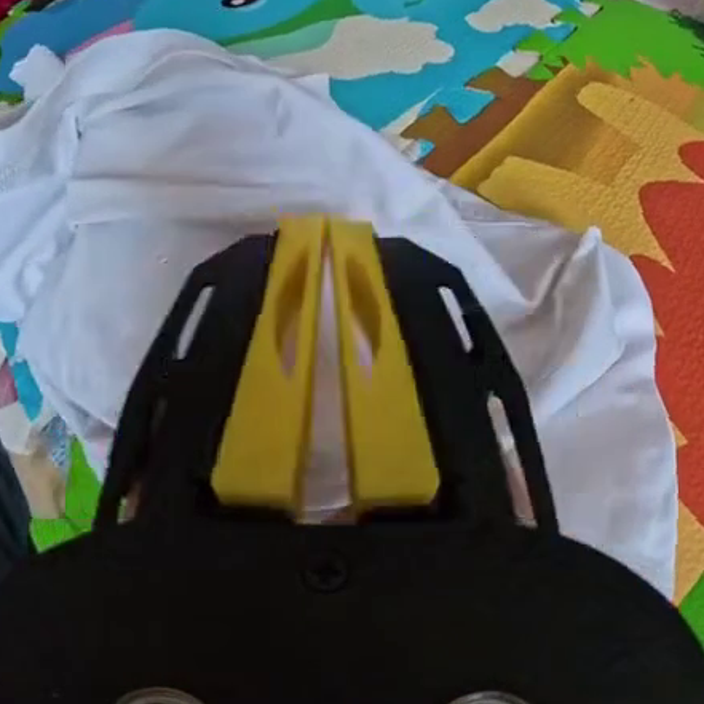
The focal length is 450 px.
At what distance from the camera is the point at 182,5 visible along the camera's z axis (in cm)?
46.5

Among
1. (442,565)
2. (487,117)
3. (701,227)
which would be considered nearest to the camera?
(442,565)

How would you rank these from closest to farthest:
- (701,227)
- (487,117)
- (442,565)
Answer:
(442,565), (701,227), (487,117)

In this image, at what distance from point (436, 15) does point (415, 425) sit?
525 millimetres

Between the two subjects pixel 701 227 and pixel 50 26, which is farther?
pixel 50 26

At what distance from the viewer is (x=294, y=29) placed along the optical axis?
417mm

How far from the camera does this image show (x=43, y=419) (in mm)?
266

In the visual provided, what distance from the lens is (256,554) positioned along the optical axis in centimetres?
5.5

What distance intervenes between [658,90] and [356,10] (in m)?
0.36

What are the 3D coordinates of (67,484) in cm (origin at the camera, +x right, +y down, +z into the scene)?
(-17.5, 9.4, 25.2)

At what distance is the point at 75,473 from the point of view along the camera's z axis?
10.00 inches

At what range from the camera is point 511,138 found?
32.1 cm

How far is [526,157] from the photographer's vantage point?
1.025ft

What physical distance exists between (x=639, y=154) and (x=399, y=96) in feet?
0.71

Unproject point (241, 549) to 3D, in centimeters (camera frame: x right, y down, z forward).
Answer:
(-1.3, 2.6, 5.5)

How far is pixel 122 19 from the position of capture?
46.7cm

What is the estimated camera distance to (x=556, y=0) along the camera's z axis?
41.9cm

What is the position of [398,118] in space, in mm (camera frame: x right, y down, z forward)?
(42, -193, 342)

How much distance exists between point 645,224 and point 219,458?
0.33 metres

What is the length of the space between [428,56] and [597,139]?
190 mm

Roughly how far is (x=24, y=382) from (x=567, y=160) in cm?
44.2

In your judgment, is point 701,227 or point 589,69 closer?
point 701,227
